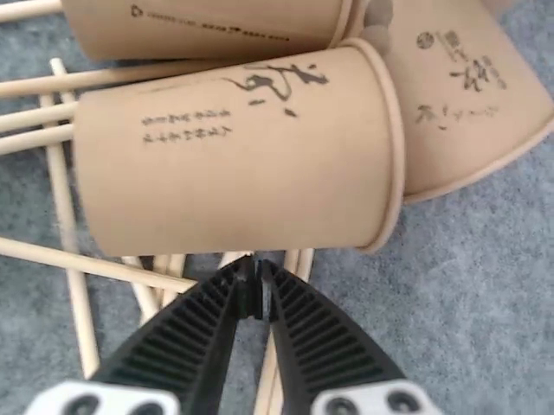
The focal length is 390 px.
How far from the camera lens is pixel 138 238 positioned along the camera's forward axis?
0.114 meters

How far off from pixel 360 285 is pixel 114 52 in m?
0.141

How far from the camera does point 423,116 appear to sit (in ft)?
0.435

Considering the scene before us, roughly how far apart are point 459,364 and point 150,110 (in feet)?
0.612

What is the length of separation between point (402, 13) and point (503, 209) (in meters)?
0.132

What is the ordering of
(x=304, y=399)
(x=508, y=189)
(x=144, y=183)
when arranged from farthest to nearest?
1. (x=508, y=189)
2. (x=144, y=183)
3. (x=304, y=399)

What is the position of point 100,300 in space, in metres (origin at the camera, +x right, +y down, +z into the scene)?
(-0.071, 0.036, 0.150)

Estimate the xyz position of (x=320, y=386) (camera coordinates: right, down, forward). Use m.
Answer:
(0.007, 0.037, 0.080)

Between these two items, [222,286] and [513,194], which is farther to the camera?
[513,194]

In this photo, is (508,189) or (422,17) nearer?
(422,17)

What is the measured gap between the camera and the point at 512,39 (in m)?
0.234

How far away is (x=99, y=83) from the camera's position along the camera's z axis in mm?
157

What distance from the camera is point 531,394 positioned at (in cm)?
20.8

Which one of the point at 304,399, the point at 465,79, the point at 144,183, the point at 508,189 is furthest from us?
the point at 508,189

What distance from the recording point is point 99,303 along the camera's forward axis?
0.150 m

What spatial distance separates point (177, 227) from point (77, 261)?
0.059 metres

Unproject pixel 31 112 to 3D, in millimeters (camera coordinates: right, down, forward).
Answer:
(-94, -35, 144)

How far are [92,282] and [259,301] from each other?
70 millimetres

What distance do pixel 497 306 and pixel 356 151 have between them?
15.3cm

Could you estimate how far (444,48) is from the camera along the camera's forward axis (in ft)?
0.442

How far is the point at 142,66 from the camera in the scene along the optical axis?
0.526ft

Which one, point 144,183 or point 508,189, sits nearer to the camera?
point 144,183

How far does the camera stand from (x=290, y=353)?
9.0cm
